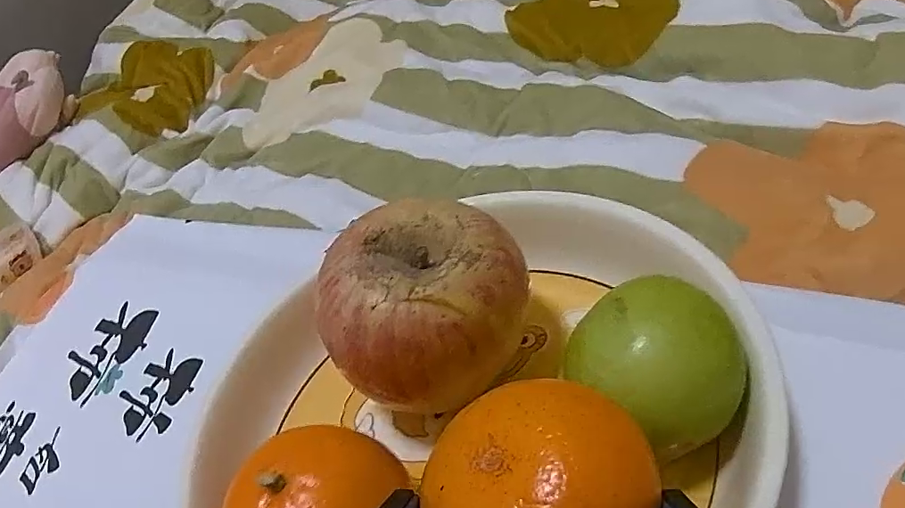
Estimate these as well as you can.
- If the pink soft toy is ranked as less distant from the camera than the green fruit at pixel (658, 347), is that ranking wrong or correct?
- wrong
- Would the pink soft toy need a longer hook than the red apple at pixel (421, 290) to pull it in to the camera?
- yes
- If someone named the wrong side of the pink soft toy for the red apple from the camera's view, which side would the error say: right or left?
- left
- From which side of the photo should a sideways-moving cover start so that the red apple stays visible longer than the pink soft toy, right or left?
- left
